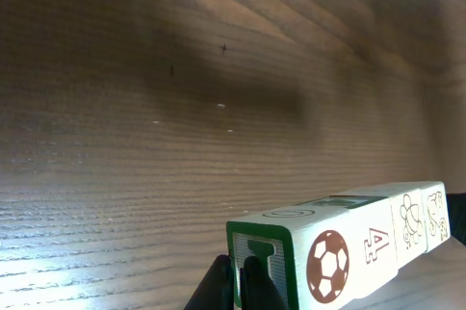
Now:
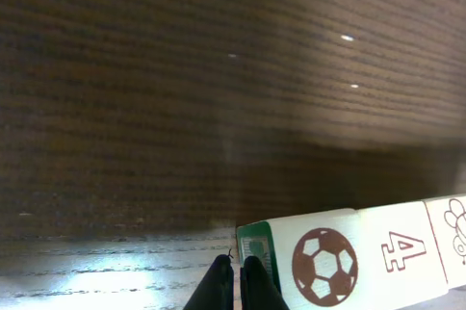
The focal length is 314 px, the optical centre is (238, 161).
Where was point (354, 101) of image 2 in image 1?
[231, 139]
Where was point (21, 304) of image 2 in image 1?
[40, 277]
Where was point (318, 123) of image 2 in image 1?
[210, 154]
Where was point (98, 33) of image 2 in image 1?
[81, 118]
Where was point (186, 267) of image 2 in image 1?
[139, 248]
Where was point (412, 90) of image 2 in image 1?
[267, 129]
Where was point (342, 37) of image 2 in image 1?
[218, 105]
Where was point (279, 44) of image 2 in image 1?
[181, 113]
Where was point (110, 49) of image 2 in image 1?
[88, 126]
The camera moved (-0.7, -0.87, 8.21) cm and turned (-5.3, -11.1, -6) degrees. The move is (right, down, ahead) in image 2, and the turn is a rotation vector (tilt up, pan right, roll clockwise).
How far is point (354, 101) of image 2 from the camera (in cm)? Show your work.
Same point in image 1: (231, 139)
Lens distortion: small
With the camera's turn undone = (231, 139) rotated by (5.3, 11.1, 6) degrees = (297, 112)
Parallax in x = 297 - 354 = -57 px
Pixels from centre = 297 - 238 = 59 px
Depth = (focal length × move right - pixels from centre × move ahead) / parallax = (314 × (-0.7) - 59 × 8.21) / (-57) = (-219.8 - 484.39) / (-57) = -704.19 / (-57) = 12.4 cm
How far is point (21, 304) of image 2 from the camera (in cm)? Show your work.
Same point in image 1: (40, 277)
Lens distortion: small
With the camera's turn undone = (40, 277) rotated by (5.3, 11.1, 6) degrees = (112, 220)
Parallax in x = 112 - 21 = 91 px
Pixels from centre = 112 - 238 = -126 px
Depth = (focal length × move right - pixels from centre × move ahead) / parallax = (314 × (-0.7) - (-126) × 8.21) / 91 = (-219.8 - (-1034.46)) / 91 = 814.66 / 91 = 9.0 cm
